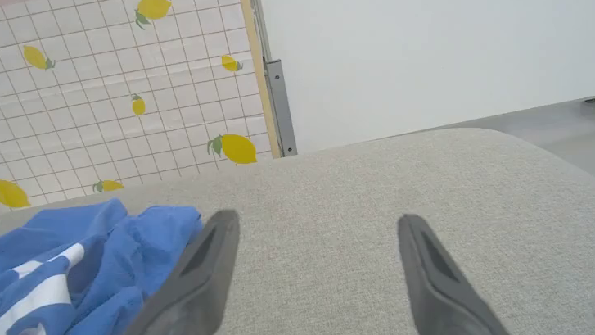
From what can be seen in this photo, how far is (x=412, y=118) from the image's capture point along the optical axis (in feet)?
4.063

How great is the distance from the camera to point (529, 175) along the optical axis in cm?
40.6

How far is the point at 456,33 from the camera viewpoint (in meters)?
1.148

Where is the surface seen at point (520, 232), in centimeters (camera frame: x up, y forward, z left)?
(-5.2, 31.9, -18.0)

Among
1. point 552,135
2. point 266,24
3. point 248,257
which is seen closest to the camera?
point 248,257

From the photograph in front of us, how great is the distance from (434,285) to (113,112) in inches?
39.69

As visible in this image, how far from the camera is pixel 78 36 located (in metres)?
0.893

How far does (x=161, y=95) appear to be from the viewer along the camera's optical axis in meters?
0.965

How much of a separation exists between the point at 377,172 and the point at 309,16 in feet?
2.489

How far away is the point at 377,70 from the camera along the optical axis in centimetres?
116.5

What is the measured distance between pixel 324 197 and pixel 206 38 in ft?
2.143

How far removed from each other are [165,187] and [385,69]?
2.780 feet

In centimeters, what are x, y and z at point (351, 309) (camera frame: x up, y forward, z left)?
(-9.5, 26.7, -3.7)

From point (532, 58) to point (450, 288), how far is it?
53.43 inches

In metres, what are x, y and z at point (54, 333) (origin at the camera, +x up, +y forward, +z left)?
(-0.091, 0.216, 0.132)

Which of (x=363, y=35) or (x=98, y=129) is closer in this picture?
(x=98, y=129)

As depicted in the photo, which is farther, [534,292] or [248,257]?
[248,257]

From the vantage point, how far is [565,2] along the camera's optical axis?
1148 millimetres

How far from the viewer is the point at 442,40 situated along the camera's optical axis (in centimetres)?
115.3

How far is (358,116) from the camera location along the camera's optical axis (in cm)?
121.5

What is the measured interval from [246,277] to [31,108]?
881mm

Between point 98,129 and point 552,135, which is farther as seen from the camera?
point 552,135

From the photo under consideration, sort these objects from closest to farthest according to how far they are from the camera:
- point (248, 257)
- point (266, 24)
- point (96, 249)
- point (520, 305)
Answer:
point (520, 305) → point (96, 249) → point (248, 257) → point (266, 24)
